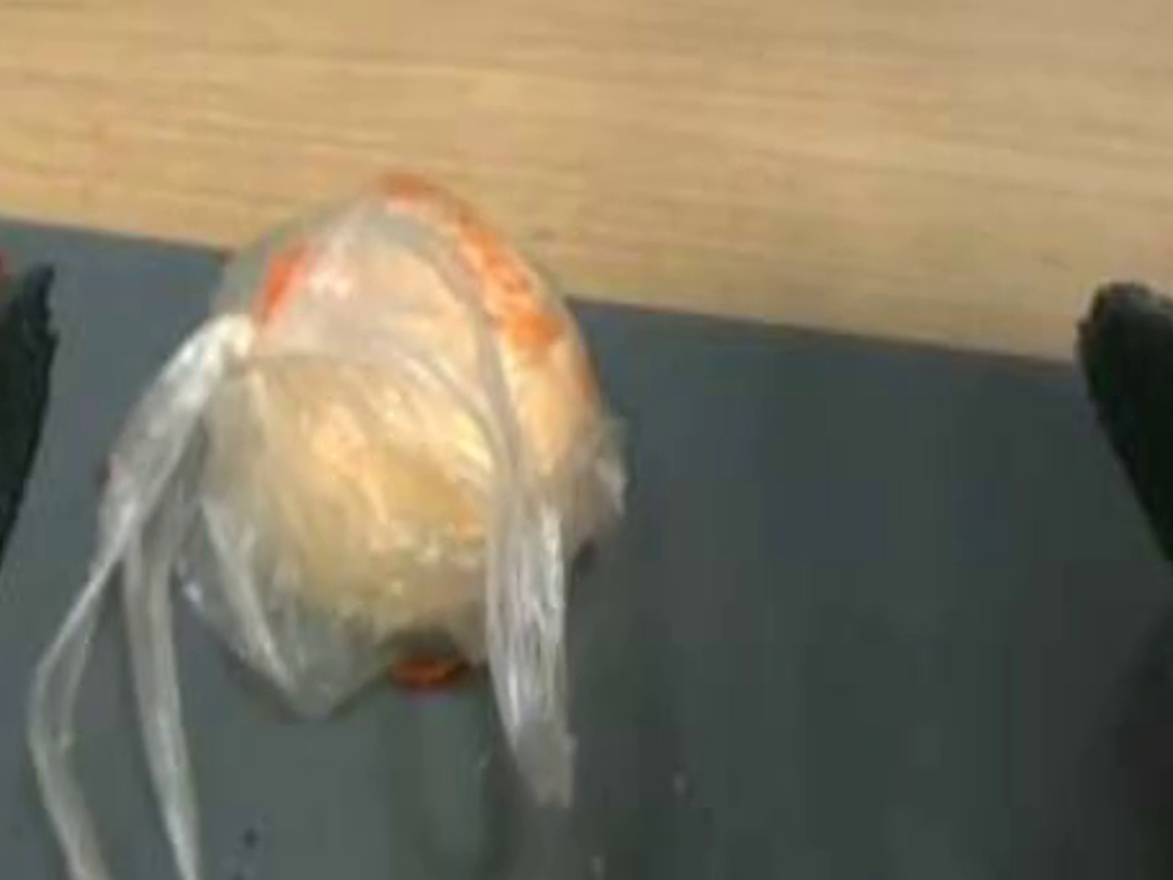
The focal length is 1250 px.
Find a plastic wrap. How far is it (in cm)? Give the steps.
Position in the image: (366, 467)
Edges: (32, 716), (607, 422)
Span in the image = √((607 - 32)² + (716 - 422)²) = 646 px
Physical span ≈ 11.8 cm
Distance from the camera = focal length · physical span / span in the image = 1250 · 11.8 / 646 = 22.8 cm
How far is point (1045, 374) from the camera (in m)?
0.31
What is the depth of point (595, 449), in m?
0.25
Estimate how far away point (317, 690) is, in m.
0.23
